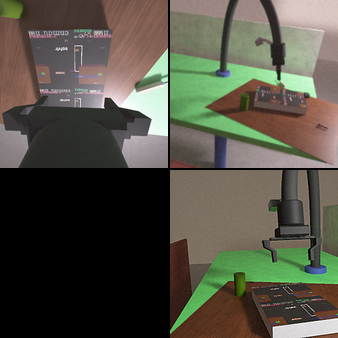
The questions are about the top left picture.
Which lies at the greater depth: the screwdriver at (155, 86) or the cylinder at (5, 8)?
The screwdriver

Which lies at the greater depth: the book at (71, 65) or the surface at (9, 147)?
The surface at (9, 147)

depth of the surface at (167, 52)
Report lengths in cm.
25.8 centimetres

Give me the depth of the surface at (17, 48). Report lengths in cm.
23.5 centimetres

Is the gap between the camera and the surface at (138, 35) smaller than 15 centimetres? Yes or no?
No

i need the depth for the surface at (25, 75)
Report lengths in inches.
10.6 inches

